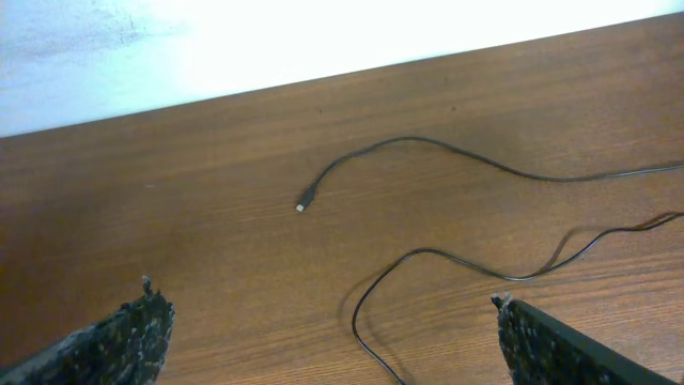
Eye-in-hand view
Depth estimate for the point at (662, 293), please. 14in
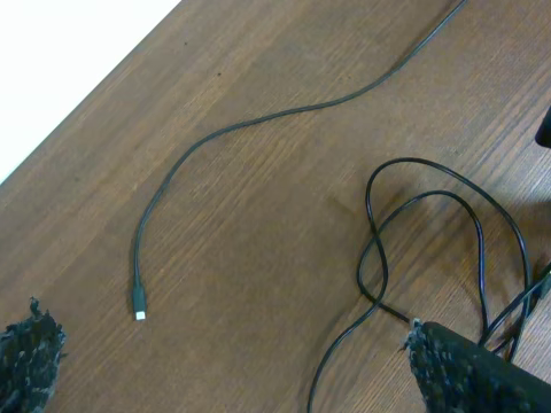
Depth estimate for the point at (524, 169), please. 13in
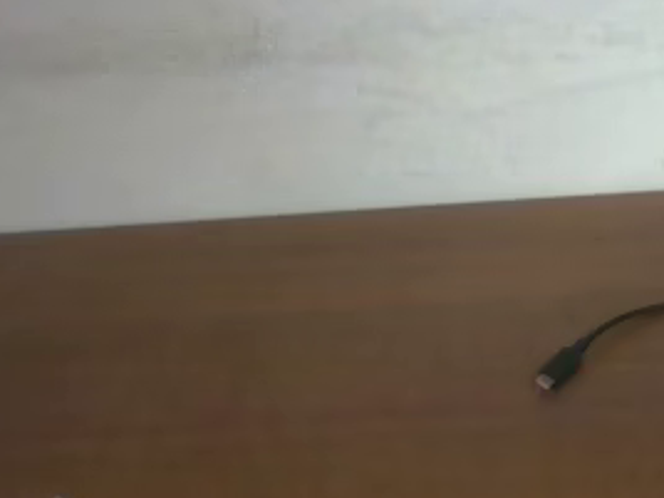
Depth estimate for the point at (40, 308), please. 23in
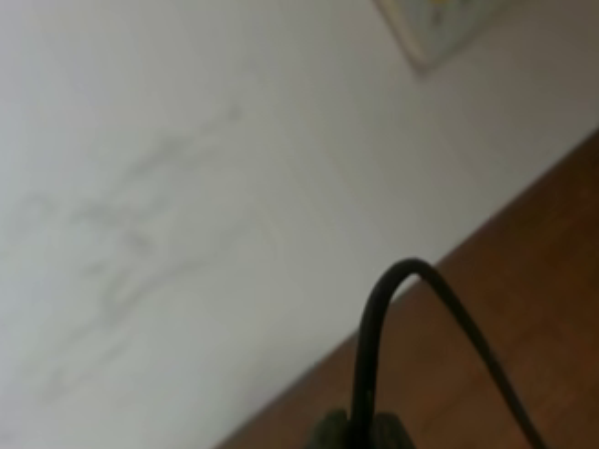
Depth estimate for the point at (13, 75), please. 11in
